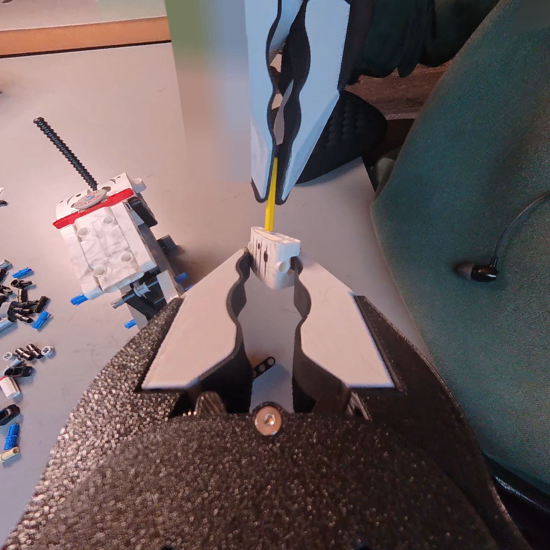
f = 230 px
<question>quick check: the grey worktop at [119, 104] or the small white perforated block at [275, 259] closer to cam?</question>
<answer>the small white perforated block</answer>
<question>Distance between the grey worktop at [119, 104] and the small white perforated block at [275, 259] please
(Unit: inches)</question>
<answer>17.3 inches</answer>
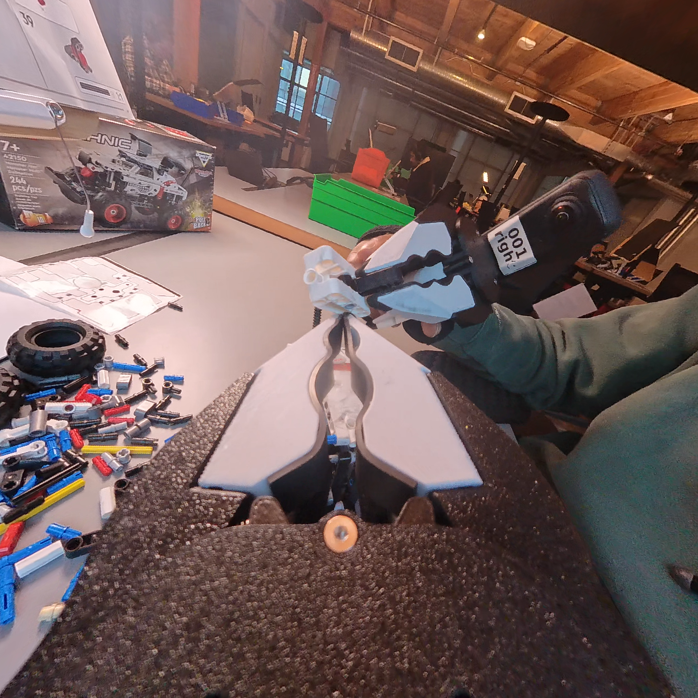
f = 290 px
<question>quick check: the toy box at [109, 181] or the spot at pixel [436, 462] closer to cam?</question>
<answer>the spot at pixel [436, 462]</answer>
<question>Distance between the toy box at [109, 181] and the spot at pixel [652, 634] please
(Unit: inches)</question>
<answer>27.6 inches</answer>
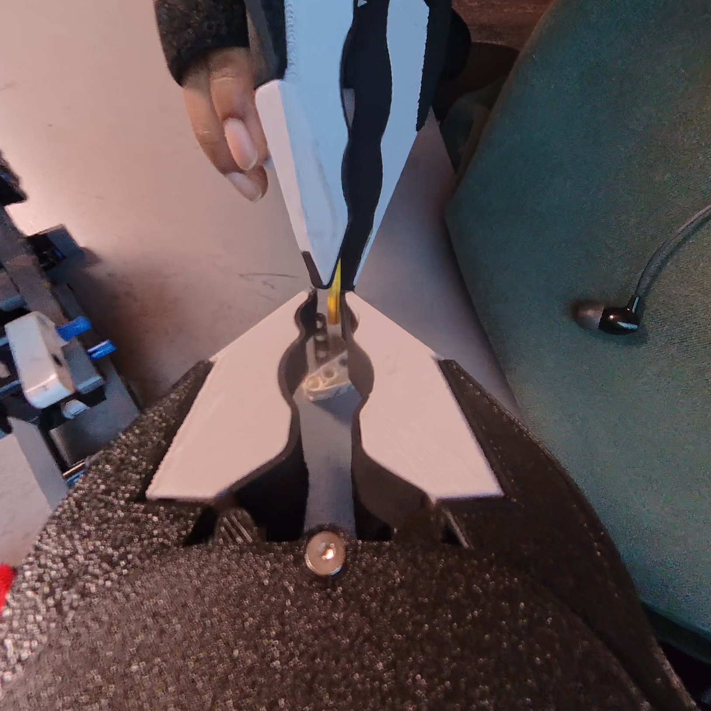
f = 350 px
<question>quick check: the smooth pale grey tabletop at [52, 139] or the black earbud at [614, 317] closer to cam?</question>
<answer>the black earbud</answer>
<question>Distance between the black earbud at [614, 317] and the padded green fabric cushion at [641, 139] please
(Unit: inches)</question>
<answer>2.8 inches</answer>
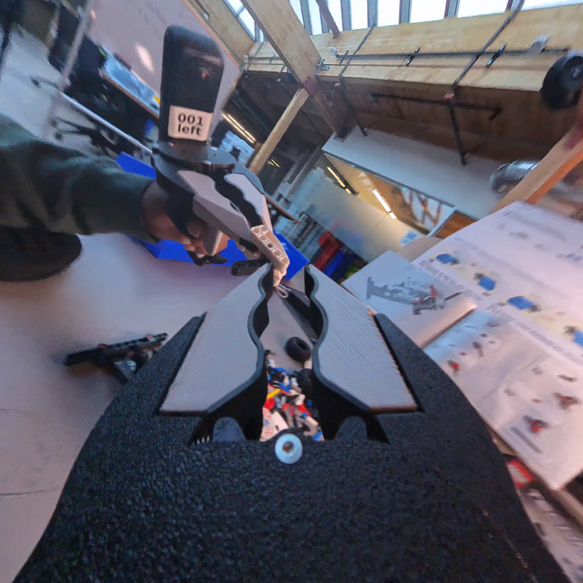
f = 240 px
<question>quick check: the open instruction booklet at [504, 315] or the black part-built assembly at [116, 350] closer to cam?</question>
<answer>the black part-built assembly</answer>
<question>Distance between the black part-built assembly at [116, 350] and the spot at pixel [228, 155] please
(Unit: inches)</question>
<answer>9.0 inches</answer>
